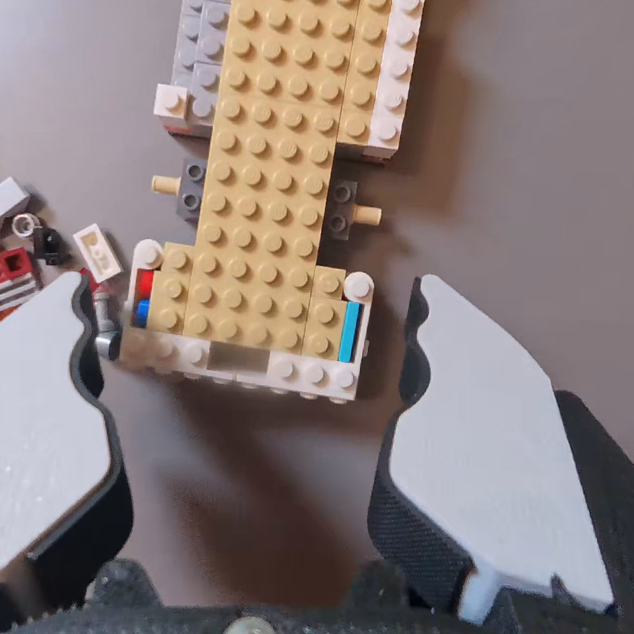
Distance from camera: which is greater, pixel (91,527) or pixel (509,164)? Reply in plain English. Pixel (509,164), by depth.
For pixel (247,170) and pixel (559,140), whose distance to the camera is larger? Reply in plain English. It's pixel (559,140).
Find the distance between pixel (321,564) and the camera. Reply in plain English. I'd estimate 0.159 m.
